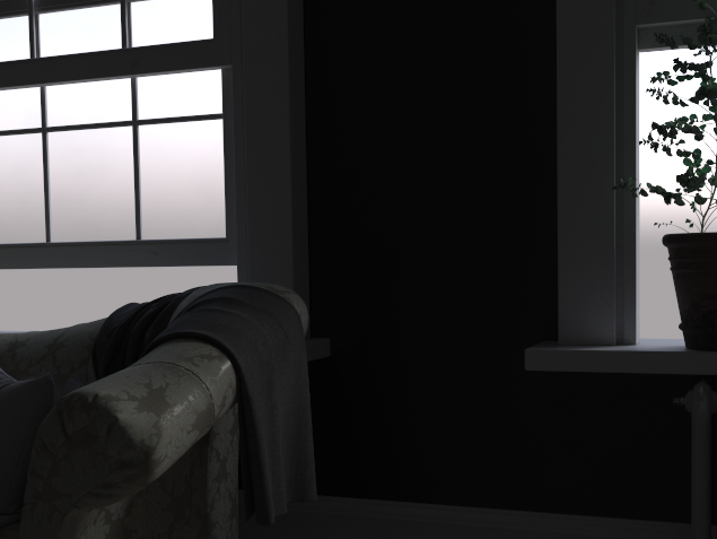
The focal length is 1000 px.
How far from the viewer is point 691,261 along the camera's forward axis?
2891mm

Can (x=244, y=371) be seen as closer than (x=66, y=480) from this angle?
No

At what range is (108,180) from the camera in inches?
155

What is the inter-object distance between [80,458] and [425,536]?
69.6 inches

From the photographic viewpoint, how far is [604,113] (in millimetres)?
3132

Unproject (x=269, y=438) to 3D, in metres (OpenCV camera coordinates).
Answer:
(-0.21, 0.40, 2.36)

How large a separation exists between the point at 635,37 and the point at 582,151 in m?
0.38

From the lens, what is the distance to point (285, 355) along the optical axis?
251 centimetres

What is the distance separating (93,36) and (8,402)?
1629 millimetres

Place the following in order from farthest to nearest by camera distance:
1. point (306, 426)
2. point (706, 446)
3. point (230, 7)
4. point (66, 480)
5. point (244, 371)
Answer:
point (230, 7) → point (706, 446) → point (306, 426) → point (244, 371) → point (66, 480)

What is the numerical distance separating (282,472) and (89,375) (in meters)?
1.03

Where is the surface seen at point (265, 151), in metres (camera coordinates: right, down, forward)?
(-0.33, -0.41, 3.57)

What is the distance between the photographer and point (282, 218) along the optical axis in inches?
140

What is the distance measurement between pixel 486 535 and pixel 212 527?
1.20 m

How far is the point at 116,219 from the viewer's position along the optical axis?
12.9 feet

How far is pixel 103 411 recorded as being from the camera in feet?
6.47

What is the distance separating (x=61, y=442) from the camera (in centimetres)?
203

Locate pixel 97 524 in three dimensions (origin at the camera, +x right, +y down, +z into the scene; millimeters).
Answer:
(-553, 541, 2100)

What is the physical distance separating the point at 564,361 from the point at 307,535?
125 cm

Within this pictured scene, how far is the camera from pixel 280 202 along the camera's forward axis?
3.55 m

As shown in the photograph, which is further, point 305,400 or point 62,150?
point 62,150

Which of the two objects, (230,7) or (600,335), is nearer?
(600,335)

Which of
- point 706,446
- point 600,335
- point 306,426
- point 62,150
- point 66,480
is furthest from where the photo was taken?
point 62,150
